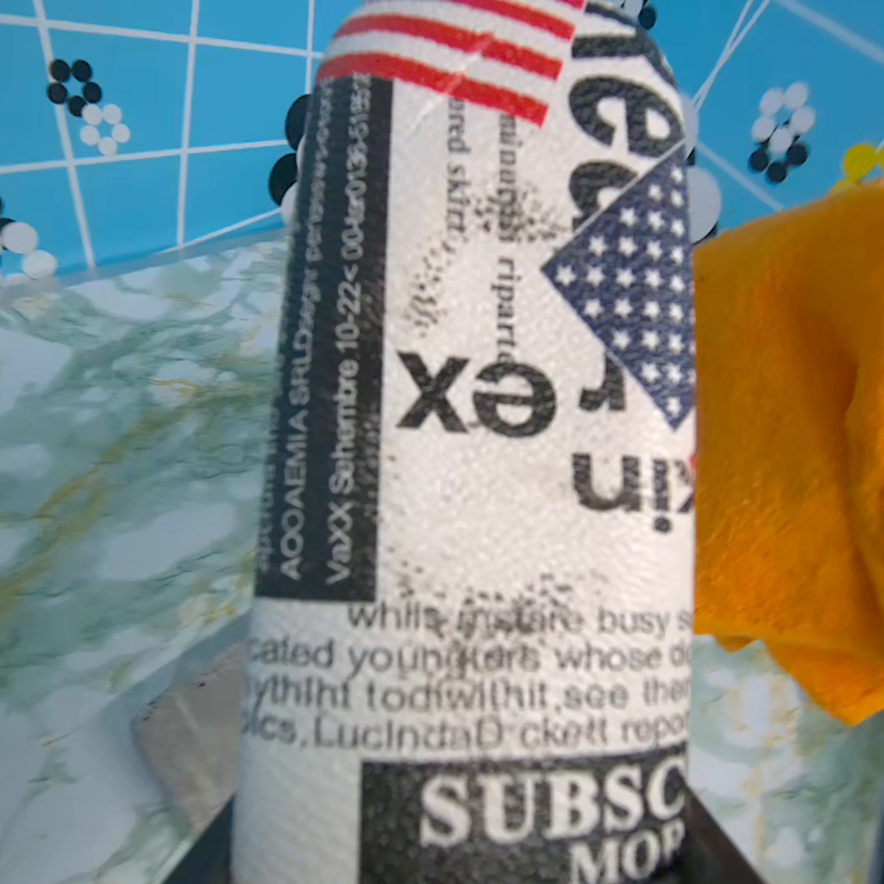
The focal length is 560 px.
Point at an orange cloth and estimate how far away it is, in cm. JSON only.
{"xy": [851, 345], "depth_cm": 13.7}
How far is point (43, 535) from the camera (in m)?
0.344
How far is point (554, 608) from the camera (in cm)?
7.3
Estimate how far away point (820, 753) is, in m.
0.424
